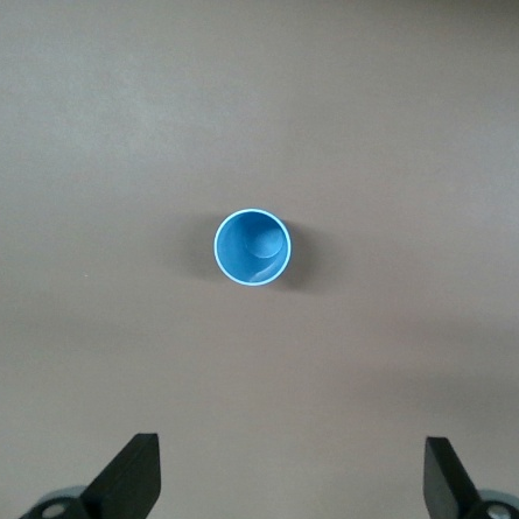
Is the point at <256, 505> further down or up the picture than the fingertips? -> The point at <256, 505> is further down in the picture.
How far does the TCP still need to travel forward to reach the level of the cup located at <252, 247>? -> Something like 409mm.
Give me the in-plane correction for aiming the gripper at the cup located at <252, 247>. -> 77mm left and 55mm up, roughly.
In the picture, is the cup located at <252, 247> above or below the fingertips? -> In the picture, the cup located at <252, 247> is above the fingertips.
